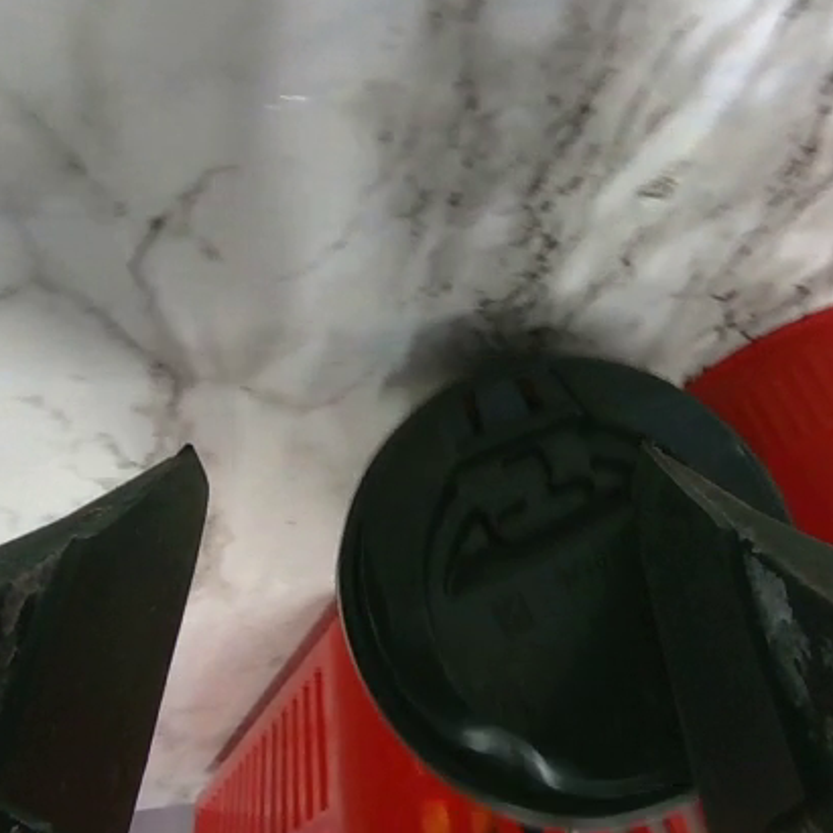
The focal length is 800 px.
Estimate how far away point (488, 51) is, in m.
0.12
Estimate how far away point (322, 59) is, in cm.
11.2
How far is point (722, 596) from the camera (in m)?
0.10
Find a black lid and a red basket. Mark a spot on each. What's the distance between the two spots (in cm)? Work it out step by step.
Black lid: at (494, 600), depth ≈ 14.7 cm
Red basket: at (313, 771), depth ≈ 25.2 cm
Difference across the image ≈ 10.1 cm
Depth difference = 25.2 - 14.7 = 10.5 cm
Distance = √(difference across the image² + depth difference²) = √(10.1² + 10.5²) = 14.6 cm
